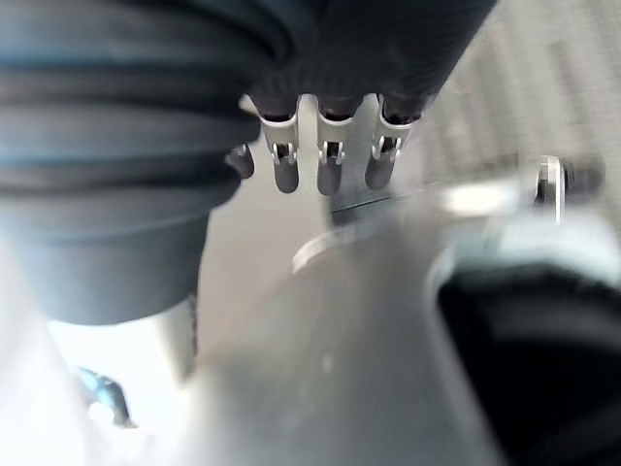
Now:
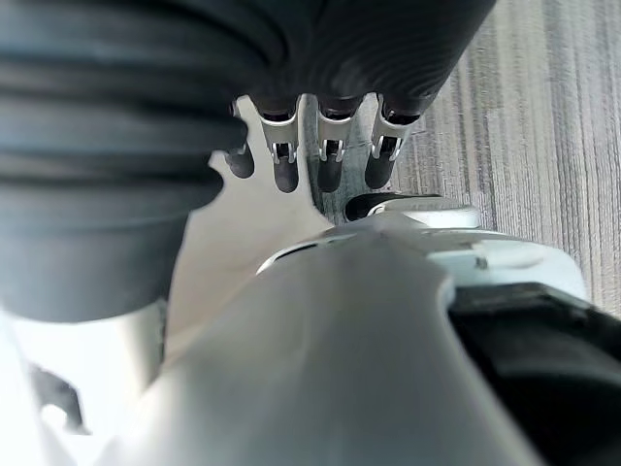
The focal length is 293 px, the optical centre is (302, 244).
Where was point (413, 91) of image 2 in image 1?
on the gripper
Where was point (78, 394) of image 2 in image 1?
moved
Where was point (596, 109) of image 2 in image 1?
out of view
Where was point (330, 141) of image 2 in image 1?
on the gripper
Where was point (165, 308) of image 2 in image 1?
on the gripper
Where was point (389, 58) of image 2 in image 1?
on the gripper
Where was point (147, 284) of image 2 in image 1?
on the gripper
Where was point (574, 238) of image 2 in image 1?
out of view
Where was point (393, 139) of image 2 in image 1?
on the gripper
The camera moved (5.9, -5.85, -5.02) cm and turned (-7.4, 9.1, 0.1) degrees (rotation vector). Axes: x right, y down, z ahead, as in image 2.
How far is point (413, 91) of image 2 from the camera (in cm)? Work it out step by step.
Same point in image 1: it moves with the camera, so can't triangulate
Estimated depth ≈ 8.2 cm
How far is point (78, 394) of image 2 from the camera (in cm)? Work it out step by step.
Same point in image 1: it moved, so can't triangulate
Estimated depth ≈ 6.5 cm
